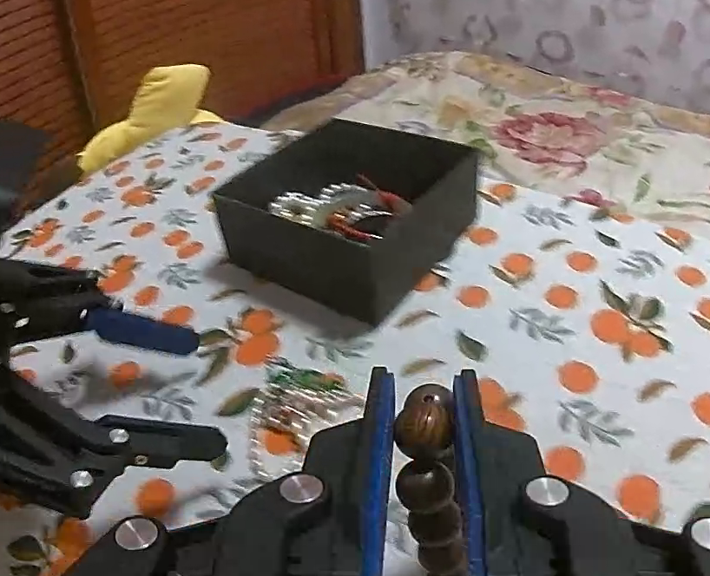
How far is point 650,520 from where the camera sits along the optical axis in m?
0.189

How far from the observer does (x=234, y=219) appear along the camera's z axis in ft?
1.085

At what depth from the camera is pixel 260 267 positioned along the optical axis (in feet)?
1.134

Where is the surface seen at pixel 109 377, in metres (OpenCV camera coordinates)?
(-0.149, 0.055, 0.296)

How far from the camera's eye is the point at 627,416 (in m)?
0.232

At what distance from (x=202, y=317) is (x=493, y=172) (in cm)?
78.7

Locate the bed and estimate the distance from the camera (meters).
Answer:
(687, 330), 0.266 meters

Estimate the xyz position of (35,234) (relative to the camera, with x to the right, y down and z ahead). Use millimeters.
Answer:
(-307, -45, 442)

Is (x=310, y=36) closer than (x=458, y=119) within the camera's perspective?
No

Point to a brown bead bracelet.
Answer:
(431, 504)

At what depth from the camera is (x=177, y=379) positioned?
0.291 meters

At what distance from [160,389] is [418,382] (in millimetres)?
145

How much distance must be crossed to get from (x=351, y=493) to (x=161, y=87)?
741 millimetres

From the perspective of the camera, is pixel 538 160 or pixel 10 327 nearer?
pixel 10 327

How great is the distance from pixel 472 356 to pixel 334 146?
21.2 cm

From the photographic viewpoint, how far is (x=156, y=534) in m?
0.072

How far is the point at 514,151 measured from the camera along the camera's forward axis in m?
1.050

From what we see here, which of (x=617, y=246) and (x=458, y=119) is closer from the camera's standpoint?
(x=617, y=246)

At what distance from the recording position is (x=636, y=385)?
0.245 metres
